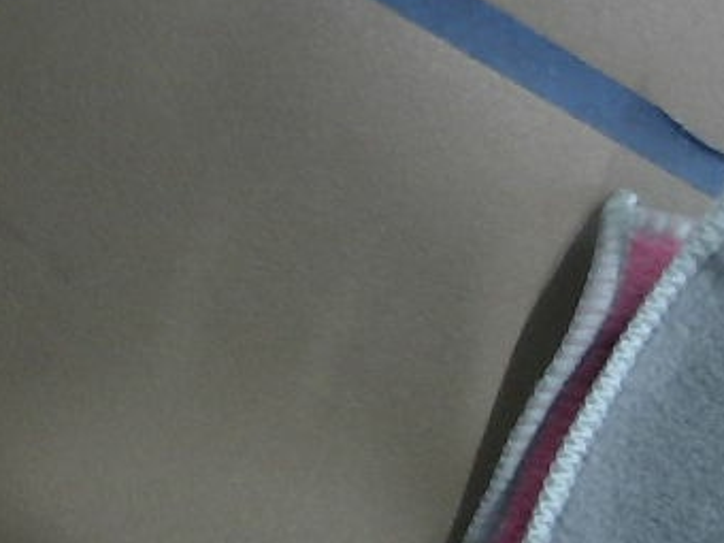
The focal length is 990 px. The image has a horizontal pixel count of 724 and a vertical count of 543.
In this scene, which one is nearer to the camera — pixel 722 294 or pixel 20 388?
pixel 20 388

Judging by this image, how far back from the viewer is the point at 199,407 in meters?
0.168

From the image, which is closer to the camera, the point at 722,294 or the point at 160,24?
the point at 160,24

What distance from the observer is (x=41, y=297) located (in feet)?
0.520

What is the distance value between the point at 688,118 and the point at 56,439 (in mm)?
132

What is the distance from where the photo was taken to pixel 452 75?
17.8 cm

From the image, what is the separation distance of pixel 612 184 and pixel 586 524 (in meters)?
0.066

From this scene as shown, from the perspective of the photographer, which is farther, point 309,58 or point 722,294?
point 722,294

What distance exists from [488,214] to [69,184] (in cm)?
7.3

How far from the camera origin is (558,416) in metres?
0.186

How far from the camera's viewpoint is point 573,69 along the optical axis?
0.186 meters

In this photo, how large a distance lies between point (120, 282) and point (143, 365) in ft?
0.047

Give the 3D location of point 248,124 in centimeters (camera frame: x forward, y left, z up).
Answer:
(16.7, 1.9, 2.4)

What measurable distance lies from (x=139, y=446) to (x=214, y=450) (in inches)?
0.49

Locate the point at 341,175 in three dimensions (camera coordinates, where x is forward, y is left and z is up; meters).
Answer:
(0.173, 0.003, 0.017)

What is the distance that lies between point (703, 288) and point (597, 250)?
0.91 inches

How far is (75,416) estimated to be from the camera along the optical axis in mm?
161

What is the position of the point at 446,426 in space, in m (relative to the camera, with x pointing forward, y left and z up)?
(0.182, -0.016, -0.029)

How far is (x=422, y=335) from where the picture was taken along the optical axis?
0.589 feet

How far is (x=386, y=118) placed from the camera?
175 millimetres

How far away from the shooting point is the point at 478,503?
0.186m
